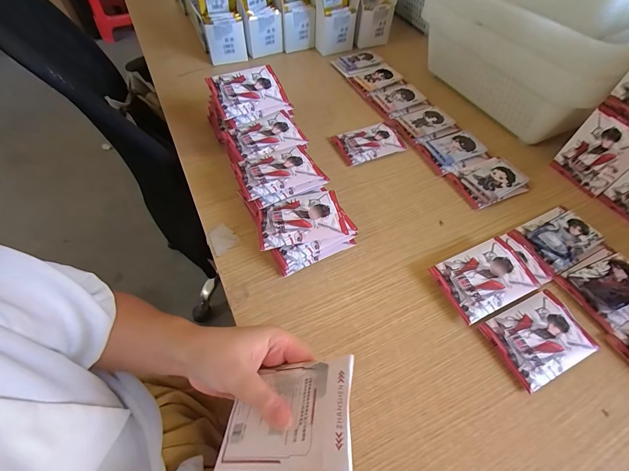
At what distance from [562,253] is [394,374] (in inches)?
10.33

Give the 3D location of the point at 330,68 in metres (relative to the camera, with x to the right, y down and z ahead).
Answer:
(0.035, -0.361, 0.664)

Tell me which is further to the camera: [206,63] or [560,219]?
[206,63]

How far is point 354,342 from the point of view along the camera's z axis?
1.063 feet

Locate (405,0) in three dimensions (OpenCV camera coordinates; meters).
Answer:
(0.222, -0.570, 0.745)

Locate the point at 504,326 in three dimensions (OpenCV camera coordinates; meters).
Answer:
(0.204, 0.098, 0.329)

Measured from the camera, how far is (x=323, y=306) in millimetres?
347

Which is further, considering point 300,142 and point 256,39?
point 256,39

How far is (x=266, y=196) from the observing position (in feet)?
1.24

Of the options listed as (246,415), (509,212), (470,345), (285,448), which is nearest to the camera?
(285,448)

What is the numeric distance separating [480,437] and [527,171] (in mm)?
412

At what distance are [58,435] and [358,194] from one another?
389 mm

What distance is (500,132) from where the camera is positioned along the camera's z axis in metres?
0.55

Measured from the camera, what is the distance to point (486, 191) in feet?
1.42

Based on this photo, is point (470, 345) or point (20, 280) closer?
point (20, 280)

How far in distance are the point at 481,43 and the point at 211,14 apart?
50.3 cm

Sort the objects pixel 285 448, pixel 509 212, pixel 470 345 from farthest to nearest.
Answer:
1. pixel 509 212
2. pixel 470 345
3. pixel 285 448

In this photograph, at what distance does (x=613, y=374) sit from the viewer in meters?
0.31

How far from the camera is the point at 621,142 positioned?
40.3cm

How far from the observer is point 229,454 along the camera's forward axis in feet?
0.71

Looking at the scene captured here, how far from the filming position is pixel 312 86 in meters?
0.59

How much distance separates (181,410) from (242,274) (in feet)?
0.69

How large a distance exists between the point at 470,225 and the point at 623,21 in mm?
337
